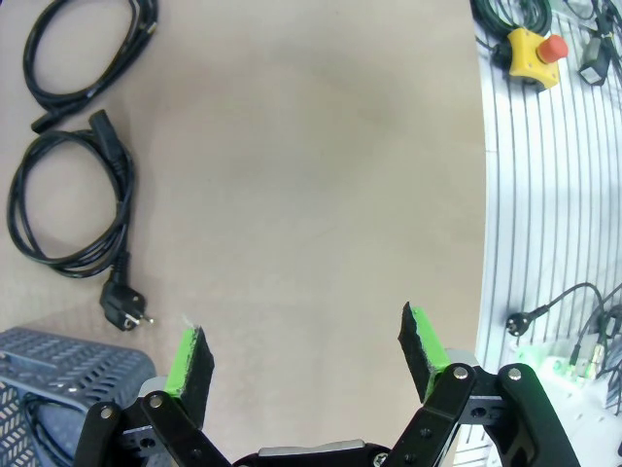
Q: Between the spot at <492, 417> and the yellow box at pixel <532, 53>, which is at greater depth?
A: the yellow box at pixel <532, 53>
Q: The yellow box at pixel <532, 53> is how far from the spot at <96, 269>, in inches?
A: 23.6in
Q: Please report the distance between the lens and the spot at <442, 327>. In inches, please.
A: 12.3in
